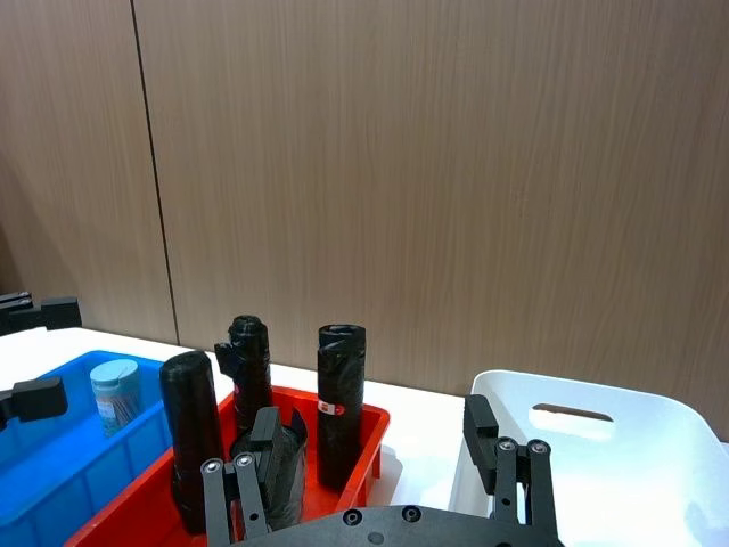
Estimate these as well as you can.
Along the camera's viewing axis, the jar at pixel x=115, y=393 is 48.9 cm out.
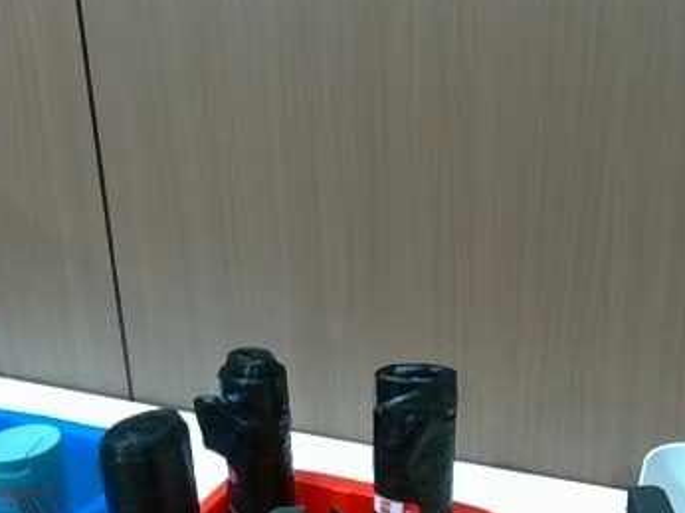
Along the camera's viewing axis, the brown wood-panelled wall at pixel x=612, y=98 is 51.0 cm out.
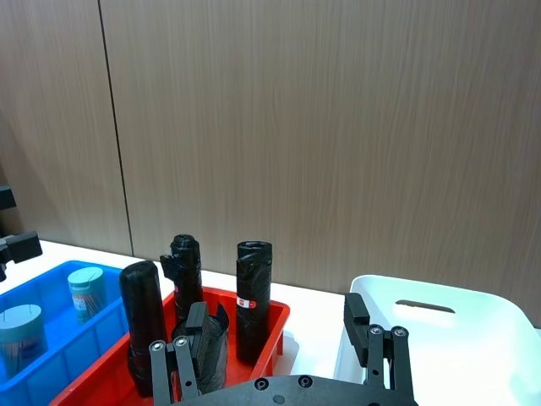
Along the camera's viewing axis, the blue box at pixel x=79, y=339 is 40.2 cm out.
